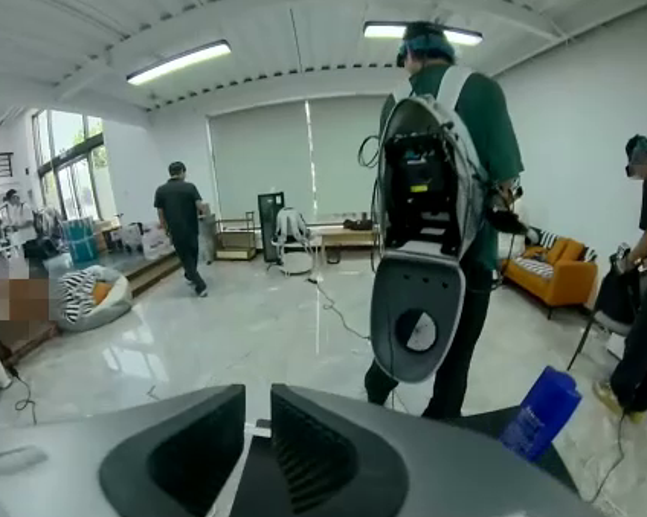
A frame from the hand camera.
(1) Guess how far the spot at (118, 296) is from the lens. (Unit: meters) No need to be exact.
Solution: 1.9 meters.
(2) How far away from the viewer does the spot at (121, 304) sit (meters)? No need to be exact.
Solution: 1.9 meters.
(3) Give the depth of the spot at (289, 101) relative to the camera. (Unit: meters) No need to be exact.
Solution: 3.7 meters.
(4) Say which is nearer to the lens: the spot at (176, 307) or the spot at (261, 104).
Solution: The spot at (176, 307).
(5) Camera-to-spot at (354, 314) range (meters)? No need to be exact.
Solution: 2.2 meters.
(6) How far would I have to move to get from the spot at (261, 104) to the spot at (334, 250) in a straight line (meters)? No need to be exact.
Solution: 2.8 meters.
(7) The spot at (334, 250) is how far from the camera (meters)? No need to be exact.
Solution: 3.8 meters.
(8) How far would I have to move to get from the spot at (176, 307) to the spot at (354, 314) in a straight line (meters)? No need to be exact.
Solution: 1.9 meters.
